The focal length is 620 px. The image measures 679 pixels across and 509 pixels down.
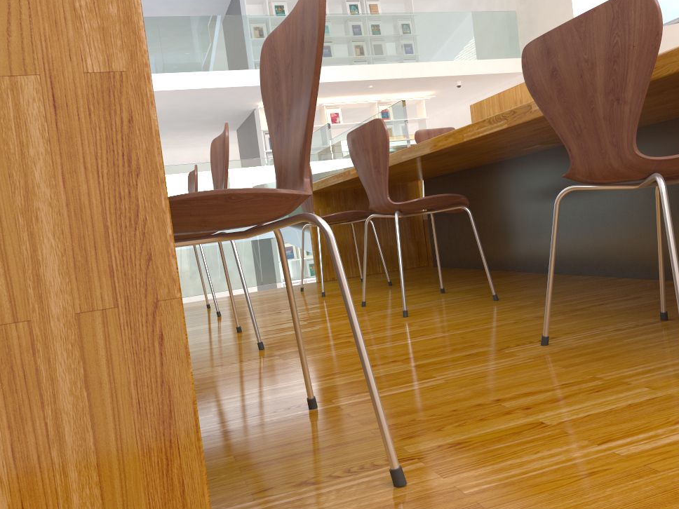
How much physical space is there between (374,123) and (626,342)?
114 centimetres

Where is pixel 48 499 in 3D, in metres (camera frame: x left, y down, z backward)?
(0.17, 0.15, -0.37)

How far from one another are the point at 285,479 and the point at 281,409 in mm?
345

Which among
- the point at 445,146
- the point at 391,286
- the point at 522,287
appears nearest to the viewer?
the point at 445,146

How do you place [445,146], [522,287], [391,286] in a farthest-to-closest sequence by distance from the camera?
[391,286] > [522,287] > [445,146]

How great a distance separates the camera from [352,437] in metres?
1.00

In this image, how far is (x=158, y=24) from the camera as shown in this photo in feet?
26.5

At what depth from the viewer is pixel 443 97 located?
10984 millimetres

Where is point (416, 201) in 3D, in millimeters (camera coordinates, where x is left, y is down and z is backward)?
(-268, -185, -2177)

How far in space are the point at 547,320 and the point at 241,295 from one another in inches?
95.7

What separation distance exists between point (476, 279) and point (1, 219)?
2.76 metres

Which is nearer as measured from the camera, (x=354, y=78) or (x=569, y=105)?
(x=569, y=105)

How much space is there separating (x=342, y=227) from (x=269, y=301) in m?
0.94

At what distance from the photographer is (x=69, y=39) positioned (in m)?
0.37

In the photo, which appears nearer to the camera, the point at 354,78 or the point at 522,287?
the point at 522,287

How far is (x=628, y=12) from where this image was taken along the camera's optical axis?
112 centimetres

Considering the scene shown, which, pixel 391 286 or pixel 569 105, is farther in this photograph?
pixel 391 286

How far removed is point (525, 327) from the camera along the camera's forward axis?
171cm

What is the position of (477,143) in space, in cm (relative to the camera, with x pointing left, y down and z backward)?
(-47, -38, -210)

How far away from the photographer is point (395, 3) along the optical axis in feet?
35.1

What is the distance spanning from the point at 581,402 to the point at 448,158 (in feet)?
5.50

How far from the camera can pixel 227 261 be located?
3.69 metres

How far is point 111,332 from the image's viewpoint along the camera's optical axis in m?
0.38
